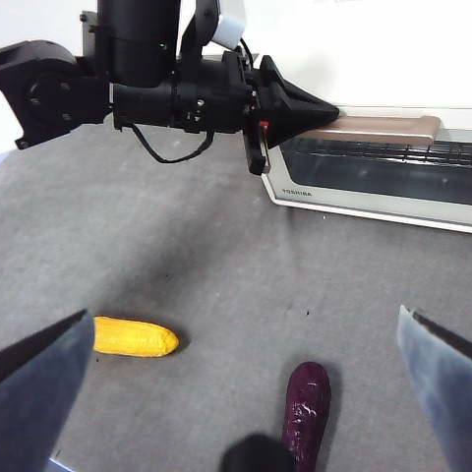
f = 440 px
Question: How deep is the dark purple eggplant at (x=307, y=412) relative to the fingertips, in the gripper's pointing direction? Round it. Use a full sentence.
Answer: In the pointing direction, the distance still to close between the jaws and the dark purple eggplant at (x=307, y=412) is 8 inches.

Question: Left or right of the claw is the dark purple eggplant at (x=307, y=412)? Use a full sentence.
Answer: For alignment with the dark purple eggplant at (x=307, y=412), the direction of travel is right.

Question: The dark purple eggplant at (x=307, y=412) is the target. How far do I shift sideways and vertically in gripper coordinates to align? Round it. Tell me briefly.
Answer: Go 2 inches right and 9 inches down.

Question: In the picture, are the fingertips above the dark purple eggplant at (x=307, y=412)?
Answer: Yes.

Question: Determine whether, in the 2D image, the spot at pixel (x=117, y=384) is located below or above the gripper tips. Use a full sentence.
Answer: In the 2D image, the spot at pixel (x=117, y=384) is below the gripper tips.

